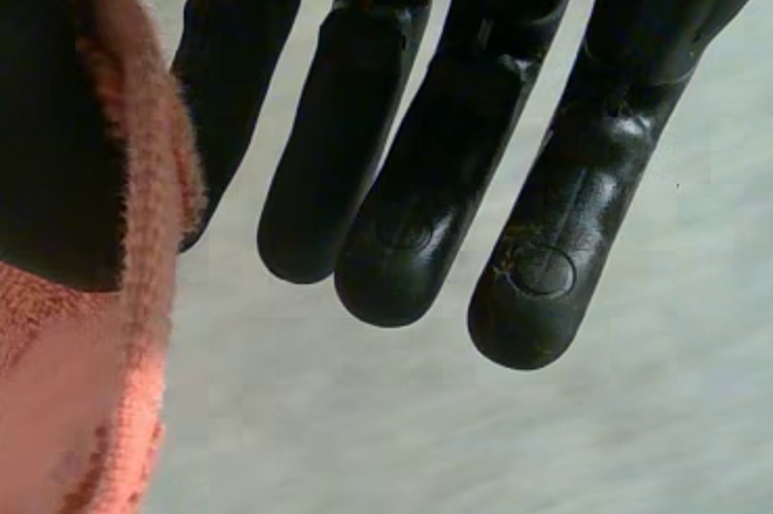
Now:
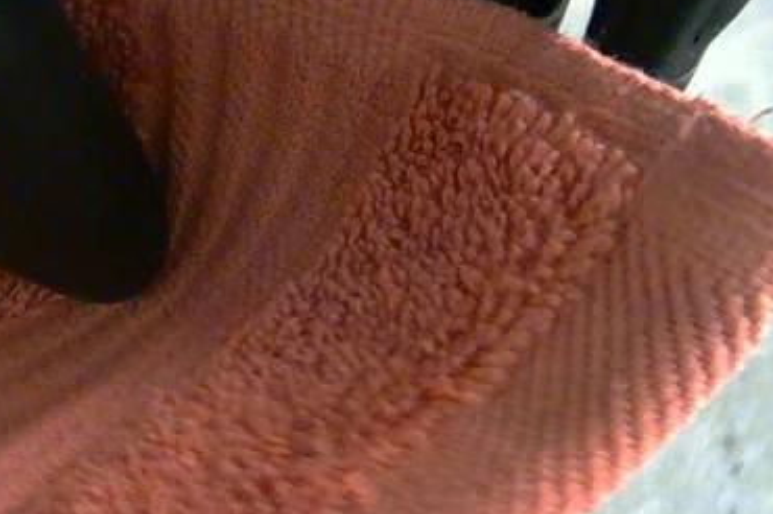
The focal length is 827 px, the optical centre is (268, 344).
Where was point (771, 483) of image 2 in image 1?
out of view
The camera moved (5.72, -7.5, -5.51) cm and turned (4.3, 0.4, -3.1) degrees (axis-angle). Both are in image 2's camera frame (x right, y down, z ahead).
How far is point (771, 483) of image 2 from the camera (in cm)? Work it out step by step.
Same point in image 1: out of view, so can't triangulate
Estimated depth ≈ 70.3 cm
